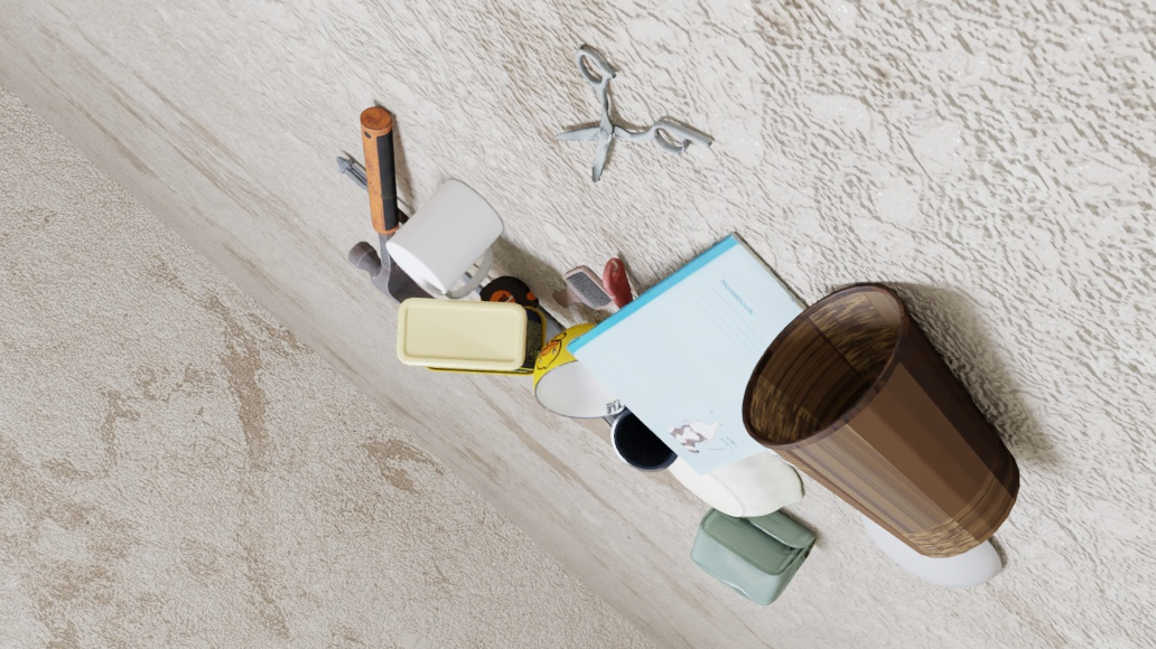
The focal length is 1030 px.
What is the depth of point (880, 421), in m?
0.642
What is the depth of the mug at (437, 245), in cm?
104.3
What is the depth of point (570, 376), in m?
1.045
